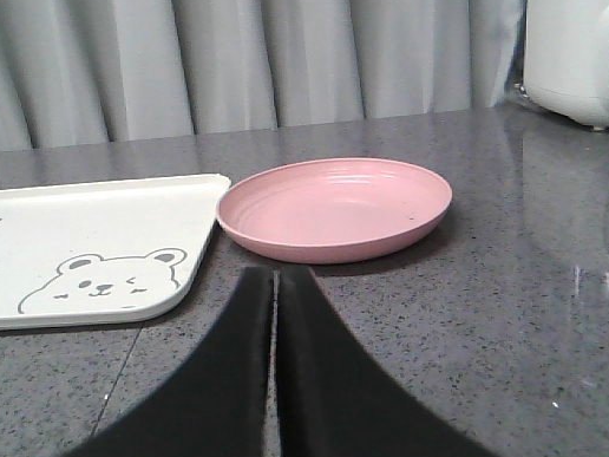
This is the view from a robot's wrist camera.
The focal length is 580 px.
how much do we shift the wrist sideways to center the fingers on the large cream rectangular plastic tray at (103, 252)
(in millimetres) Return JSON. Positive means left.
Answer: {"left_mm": 142}
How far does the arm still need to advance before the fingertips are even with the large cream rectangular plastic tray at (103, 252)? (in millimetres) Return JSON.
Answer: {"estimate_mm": 333}
